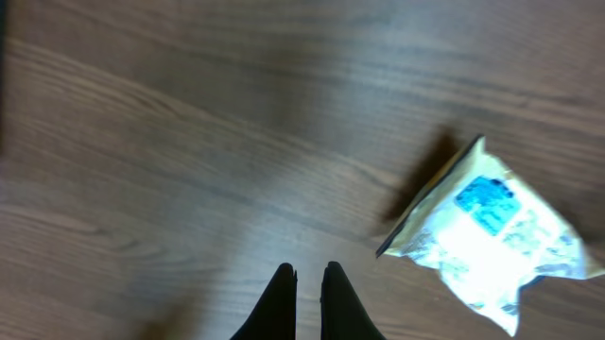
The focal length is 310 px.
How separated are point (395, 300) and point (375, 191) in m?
0.14

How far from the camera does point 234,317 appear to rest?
36.0 cm

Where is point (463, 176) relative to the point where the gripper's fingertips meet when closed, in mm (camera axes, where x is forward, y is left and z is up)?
(135, -121, 30)

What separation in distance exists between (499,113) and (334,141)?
146 millimetres

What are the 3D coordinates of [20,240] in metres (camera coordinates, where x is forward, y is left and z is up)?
(0.331, 0.309, -0.076)

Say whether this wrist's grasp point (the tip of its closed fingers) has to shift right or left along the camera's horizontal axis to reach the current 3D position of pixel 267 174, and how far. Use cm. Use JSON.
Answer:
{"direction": "left", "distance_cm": 3.3}

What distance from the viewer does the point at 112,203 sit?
31.1 cm

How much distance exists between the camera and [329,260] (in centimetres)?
32.7

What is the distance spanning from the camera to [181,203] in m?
0.31

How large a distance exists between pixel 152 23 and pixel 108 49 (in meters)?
0.05

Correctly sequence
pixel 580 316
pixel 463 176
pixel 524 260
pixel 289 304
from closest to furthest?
pixel 289 304 → pixel 463 176 → pixel 524 260 → pixel 580 316

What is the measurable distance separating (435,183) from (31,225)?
1.343 ft

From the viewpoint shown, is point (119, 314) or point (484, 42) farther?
point (119, 314)

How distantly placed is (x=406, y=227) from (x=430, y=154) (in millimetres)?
73

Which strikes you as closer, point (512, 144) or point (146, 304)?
point (512, 144)

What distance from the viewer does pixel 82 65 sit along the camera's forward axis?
264 mm

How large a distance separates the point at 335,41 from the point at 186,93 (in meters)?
0.14

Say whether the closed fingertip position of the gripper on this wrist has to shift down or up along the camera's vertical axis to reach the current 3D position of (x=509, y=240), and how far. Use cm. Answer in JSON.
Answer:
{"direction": "down", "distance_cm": 2.2}

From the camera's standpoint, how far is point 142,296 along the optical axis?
1.159 feet

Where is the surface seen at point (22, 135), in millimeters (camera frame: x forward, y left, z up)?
(288, 267, 34)

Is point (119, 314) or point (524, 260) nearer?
point (524, 260)

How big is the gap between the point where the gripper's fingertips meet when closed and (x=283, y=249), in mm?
235

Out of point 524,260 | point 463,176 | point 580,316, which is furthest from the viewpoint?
point 580,316

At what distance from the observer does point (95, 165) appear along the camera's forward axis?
297 mm

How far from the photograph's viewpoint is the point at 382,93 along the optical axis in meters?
0.26

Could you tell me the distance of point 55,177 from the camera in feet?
0.99

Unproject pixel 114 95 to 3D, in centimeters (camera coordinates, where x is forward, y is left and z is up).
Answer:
(27.2, 16.9, 6.7)
